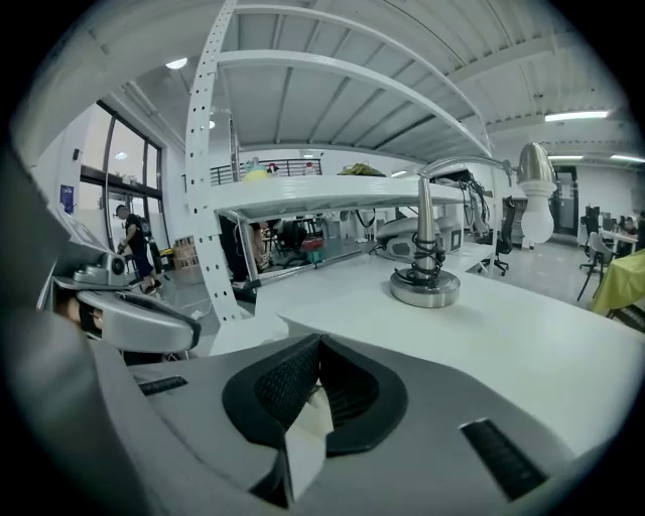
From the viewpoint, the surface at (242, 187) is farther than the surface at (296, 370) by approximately 18.7 cm.
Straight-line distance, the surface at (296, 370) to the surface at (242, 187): 31.0 cm.
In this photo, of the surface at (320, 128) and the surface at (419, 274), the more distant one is the surface at (320, 128).
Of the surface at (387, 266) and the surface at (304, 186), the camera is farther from the surface at (387, 266).
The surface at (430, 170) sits 22.5 cm from the camera.
